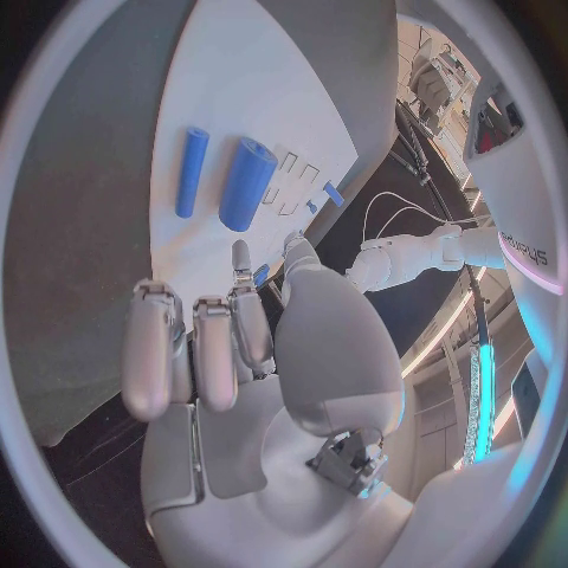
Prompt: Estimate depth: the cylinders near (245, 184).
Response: About 110 mm.

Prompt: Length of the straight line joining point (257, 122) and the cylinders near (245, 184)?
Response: About 44 mm.

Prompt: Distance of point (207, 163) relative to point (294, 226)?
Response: About 249 mm.

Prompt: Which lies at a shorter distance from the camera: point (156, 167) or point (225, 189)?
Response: Point (156, 167).

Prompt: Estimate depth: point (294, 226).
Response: About 334 mm.

